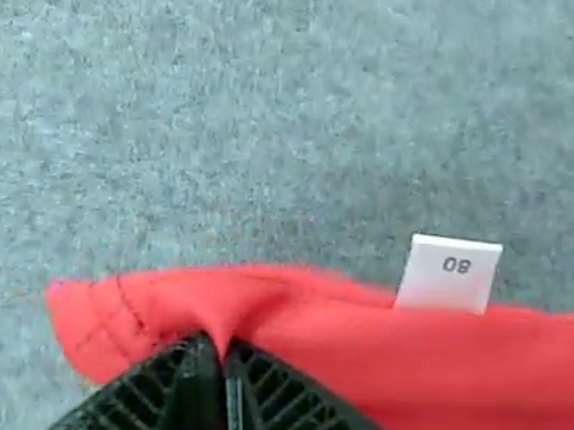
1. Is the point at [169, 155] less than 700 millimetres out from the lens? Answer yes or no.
yes
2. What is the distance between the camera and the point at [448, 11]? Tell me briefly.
From the viewpoint of this photo, the point at [448, 11] is 328 millimetres away.
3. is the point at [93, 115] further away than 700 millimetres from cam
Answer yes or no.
no
